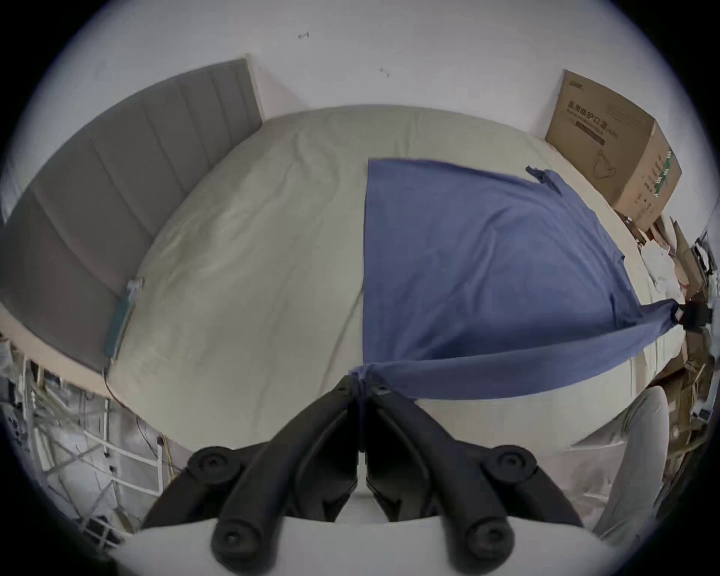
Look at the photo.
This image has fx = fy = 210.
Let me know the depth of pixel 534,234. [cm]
~27.9cm
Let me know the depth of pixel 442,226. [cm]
~28.7cm
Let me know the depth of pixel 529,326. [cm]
~20.3cm
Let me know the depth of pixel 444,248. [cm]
~26.6cm
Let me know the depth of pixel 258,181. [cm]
~38.8cm
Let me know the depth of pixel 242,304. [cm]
~23.7cm
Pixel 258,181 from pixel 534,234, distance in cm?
~54.7cm
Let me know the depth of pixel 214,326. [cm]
~22.3cm
